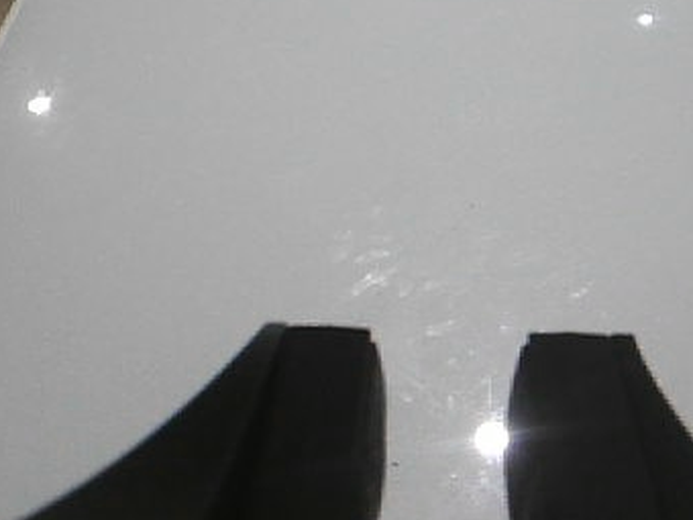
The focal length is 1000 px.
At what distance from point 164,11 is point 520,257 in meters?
0.343

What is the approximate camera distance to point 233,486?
8.5 cm

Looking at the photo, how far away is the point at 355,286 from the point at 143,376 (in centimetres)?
10.8

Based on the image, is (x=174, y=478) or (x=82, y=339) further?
(x=82, y=339)

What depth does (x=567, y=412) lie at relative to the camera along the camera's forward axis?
0.320 ft

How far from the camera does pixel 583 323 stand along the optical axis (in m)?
0.456

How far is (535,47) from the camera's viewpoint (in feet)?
1.943

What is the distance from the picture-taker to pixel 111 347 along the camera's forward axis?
20.03 inches

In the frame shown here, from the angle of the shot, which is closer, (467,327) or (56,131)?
(467,327)

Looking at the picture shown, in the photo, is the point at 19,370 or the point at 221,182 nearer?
the point at 19,370

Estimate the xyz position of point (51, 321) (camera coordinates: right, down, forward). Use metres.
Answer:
(-0.147, 0.030, 0.530)

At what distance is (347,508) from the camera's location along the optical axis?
0.280 feet

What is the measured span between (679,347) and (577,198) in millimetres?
103

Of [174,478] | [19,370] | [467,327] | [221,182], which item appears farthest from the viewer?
[221,182]

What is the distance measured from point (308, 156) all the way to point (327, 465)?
0.487 m

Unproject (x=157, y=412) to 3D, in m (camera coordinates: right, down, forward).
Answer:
(-0.085, 0.069, 0.477)

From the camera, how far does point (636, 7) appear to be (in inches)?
23.47

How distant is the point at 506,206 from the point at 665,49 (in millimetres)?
151

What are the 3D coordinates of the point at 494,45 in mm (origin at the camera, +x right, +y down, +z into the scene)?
(90, -131, 602)

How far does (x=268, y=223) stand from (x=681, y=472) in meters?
0.462

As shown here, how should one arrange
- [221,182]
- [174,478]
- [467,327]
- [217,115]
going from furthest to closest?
[217,115], [221,182], [467,327], [174,478]

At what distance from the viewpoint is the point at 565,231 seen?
1.617ft

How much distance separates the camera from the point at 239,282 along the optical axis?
0.519 meters
